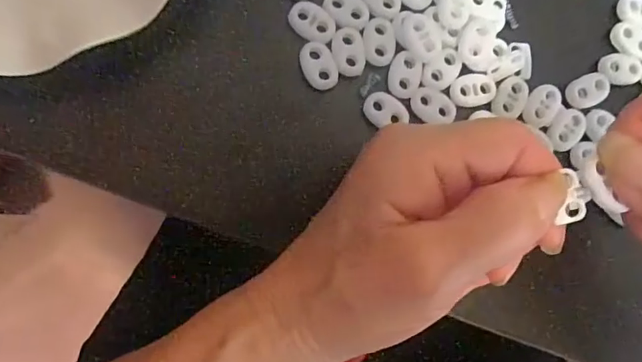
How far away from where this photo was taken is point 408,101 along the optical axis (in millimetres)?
234

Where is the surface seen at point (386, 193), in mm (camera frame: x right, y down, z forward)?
(21, 4, 158)

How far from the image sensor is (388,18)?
0.24 m

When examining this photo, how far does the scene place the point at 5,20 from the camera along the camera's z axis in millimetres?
205

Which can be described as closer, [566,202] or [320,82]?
[566,202]

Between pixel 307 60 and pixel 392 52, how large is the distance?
0.04m

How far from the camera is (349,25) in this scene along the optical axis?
0.23 metres

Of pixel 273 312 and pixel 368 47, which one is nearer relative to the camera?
pixel 273 312

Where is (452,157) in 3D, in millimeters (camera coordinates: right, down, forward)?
(42, -8, 159)

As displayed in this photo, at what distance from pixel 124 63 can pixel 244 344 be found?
12.6 cm

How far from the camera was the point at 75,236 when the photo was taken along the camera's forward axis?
0.93 meters

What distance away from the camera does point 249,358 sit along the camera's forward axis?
170 millimetres

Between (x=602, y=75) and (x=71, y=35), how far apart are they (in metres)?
0.25

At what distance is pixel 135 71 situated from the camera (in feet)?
0.69

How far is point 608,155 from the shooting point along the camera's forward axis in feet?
0.53

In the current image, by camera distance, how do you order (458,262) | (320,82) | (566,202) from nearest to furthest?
(458,262)
(566,202)
(320,82)

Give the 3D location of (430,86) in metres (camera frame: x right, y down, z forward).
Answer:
(0.052, -0.045, 0.235)

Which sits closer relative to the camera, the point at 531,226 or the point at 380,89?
the point at 531,226

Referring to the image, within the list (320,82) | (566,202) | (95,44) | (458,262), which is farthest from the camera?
(320,82)

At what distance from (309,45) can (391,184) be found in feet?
0.32

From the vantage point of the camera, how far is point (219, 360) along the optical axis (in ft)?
0.55

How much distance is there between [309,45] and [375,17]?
0.115ft

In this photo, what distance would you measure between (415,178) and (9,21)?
178mm
